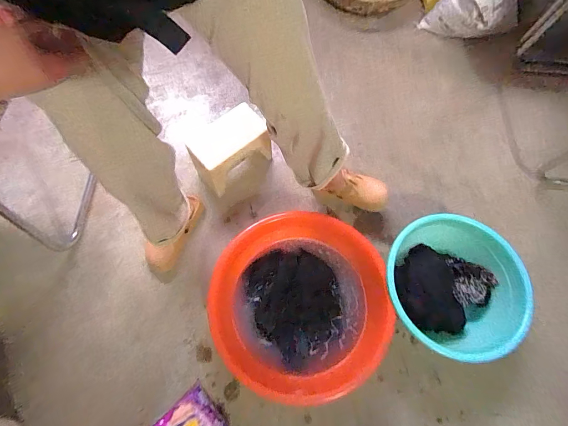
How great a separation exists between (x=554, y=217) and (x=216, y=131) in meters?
1.195

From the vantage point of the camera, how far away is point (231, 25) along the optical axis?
516mm

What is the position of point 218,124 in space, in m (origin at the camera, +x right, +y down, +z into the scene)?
(-0.243, -0.327, 1.229)

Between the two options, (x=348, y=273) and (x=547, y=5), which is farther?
(x=547, y=5)

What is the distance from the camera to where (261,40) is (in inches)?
20.90

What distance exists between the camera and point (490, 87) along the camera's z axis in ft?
4.248

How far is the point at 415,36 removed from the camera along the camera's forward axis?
1387mm

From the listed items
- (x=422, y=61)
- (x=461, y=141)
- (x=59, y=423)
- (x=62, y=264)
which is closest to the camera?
(x=59, y=423)

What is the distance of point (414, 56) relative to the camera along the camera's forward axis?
136.3 cm

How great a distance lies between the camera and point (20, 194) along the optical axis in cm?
111.3

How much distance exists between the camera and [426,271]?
0.973 metres

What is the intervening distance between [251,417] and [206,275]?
40.3 centimetres

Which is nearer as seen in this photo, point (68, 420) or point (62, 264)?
point (68, 420)

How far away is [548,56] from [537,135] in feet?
0.880

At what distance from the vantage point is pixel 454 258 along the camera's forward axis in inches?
37.75

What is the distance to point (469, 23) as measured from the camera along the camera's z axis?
126.5 centimetres

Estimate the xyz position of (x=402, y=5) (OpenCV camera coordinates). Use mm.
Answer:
(507, -885, 1416)

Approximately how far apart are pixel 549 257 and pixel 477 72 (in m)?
0.759

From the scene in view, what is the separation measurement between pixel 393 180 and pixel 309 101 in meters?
0.611

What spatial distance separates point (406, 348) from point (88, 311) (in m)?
0.930

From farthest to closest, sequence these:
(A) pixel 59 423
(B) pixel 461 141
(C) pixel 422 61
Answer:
(C) pixel 422 61 → (B) pixel 461 141 → (A) pixel 59 423

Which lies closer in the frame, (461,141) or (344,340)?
(344,340)

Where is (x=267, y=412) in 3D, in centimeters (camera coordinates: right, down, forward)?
(-4.3, 52.9, 87.9)
